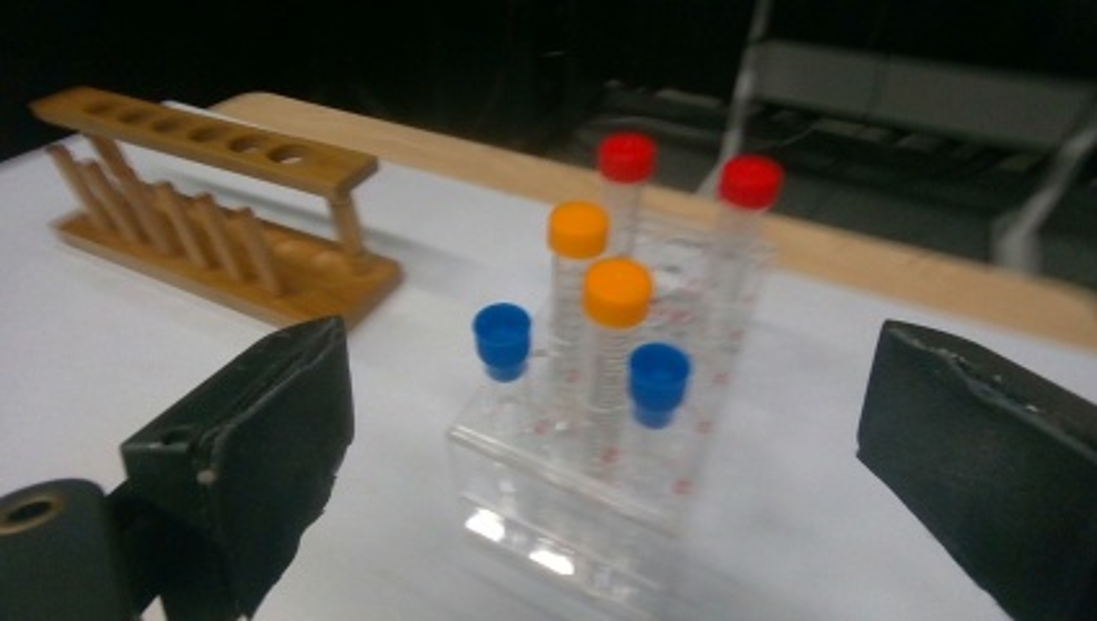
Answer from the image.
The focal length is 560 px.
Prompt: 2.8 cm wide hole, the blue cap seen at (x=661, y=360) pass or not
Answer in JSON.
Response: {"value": true}

